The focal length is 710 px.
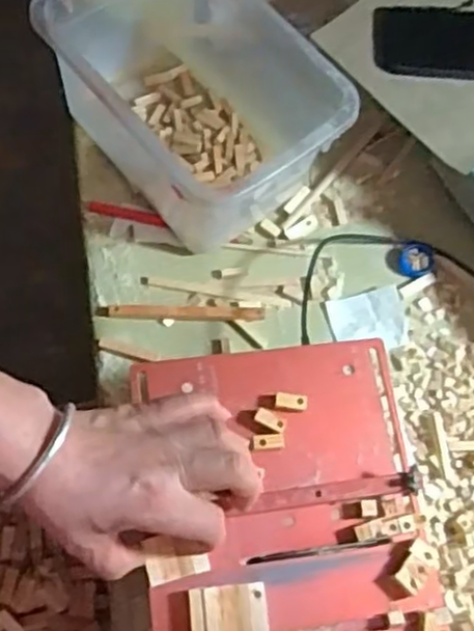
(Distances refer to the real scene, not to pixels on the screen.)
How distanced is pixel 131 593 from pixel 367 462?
22.5 cm

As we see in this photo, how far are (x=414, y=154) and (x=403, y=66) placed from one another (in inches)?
3.95

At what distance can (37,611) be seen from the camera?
2.065 ft

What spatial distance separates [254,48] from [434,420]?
40.8 cm

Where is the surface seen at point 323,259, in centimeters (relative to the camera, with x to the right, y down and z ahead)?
(8.4, -5.5, 70.1)

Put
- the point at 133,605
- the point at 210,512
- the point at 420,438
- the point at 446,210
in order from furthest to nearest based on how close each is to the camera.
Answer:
1. the point at 446,210
2. the point at 420,438
3. the point at 133,605
4. the point at 210,512

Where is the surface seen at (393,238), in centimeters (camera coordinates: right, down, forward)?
(15.5, -7.7, 71.1)

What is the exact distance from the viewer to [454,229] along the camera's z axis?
2.382ft

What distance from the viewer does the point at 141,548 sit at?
47.4cm

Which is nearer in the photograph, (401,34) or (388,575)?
(388,575)

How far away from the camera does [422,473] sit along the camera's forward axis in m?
0.642

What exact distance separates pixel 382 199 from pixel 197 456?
1.315 ft

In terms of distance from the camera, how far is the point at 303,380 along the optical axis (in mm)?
537

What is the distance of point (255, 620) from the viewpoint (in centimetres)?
46.9

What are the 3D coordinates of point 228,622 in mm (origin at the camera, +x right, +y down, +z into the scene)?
(-6, 195, 465)

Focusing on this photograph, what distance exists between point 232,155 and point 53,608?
17.70 inches

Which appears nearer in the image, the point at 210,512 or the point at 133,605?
the point at 210,512

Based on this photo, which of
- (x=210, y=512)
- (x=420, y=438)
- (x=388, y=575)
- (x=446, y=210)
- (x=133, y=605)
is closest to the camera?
(x=210, y=512)

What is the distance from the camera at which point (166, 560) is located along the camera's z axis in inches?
18.64

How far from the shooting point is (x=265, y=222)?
70.4 cm

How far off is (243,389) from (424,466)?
0.698ft

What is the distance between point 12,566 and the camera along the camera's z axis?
634 millimetres

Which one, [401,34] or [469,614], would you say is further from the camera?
[401,34]
